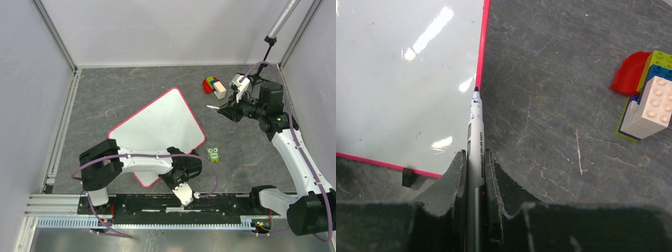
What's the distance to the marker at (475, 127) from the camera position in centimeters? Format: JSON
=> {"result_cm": 15.0}
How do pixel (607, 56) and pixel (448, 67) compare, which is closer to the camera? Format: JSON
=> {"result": "pixel (448, 67)"}
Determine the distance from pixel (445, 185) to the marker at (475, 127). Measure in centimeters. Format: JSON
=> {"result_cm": 6.2}
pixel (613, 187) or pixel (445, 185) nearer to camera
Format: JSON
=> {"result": "pixel (445, 185)"}
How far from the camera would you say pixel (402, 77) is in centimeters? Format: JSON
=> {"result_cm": 28.2}
